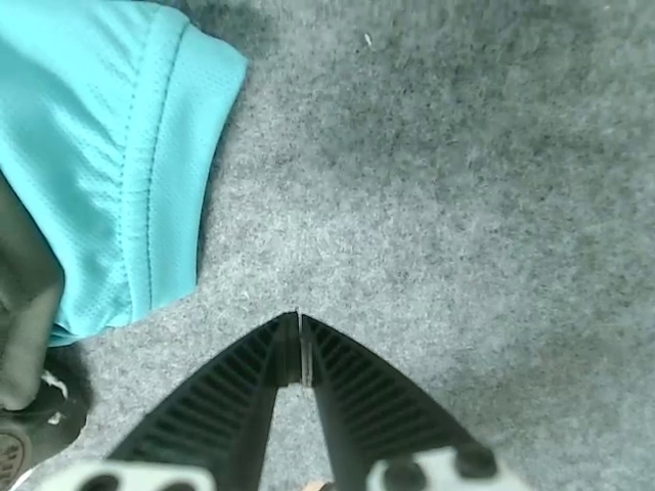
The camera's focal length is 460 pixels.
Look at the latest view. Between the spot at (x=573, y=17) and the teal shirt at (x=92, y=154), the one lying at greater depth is the spot at (x=573, y=17).
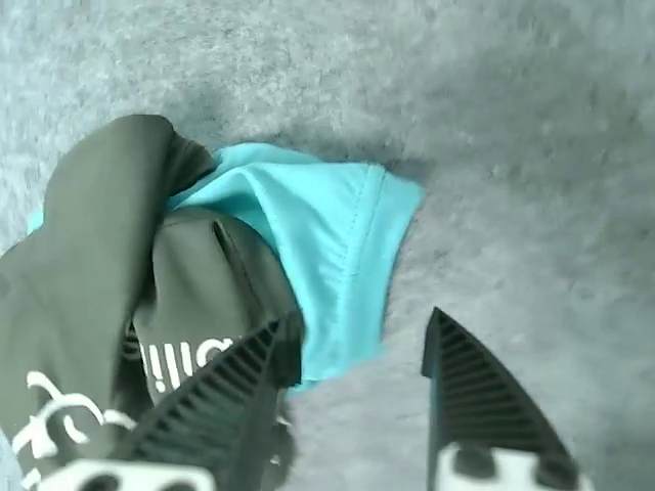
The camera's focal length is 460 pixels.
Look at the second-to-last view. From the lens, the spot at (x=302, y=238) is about 172 mm away.
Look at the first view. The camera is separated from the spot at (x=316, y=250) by 174 mm.
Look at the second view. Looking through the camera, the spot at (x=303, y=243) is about 197 mm away.
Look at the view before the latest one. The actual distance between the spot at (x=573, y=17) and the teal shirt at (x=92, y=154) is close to 149 mm.
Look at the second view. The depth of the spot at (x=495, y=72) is 219 mm.
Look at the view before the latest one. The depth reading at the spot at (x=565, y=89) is 154 mm.
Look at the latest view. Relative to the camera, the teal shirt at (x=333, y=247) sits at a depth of 203 mm.
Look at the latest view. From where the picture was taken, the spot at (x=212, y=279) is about 182 mm away.
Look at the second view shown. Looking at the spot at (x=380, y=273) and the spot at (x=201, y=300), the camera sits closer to the spot at (x=201, y=300).
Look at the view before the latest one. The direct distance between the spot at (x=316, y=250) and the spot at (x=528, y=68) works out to 94 mm.
